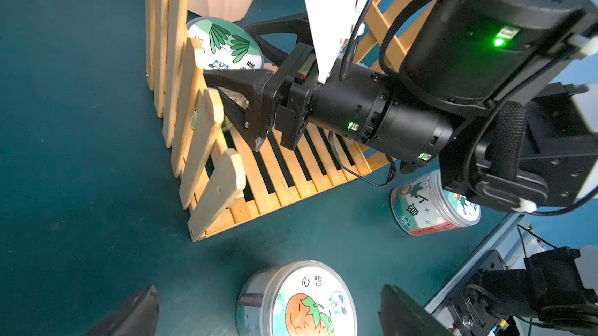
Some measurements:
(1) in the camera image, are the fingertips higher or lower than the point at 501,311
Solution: higher
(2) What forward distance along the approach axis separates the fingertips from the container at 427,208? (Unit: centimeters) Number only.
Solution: 20.1
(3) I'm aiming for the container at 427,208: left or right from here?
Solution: right
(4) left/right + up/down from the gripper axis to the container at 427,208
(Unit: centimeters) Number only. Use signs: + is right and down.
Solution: (22.3, 11.9)
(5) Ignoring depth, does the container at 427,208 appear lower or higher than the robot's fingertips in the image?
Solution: higher
